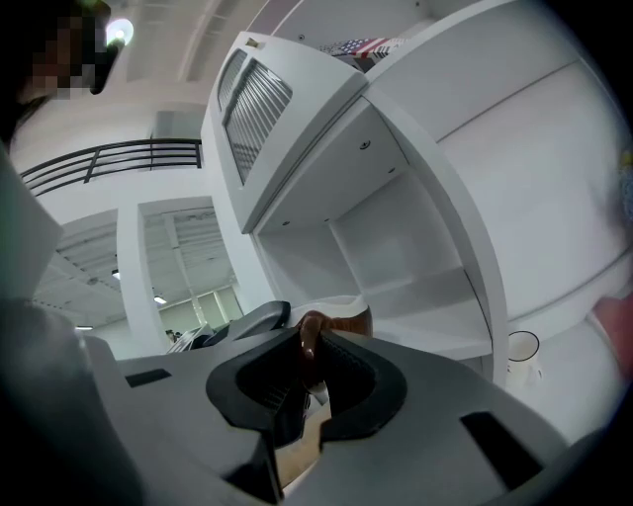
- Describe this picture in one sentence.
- A tilted wrist-camera view shows a gripper with black jaws in front of a white cabinet with an open compartment, in a bright room with a dark railing up on an upper level.
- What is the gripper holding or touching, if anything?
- A shiny brown object
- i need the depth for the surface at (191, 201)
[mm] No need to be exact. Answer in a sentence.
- The picture puts the surface at (191, 201) at a depth of 1324 millimetres.
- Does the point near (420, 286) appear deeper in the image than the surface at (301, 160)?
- yes
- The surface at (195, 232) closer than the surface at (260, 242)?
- no
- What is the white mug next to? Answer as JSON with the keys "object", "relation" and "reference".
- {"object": "white mug", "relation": "next to", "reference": "white cabinet"}
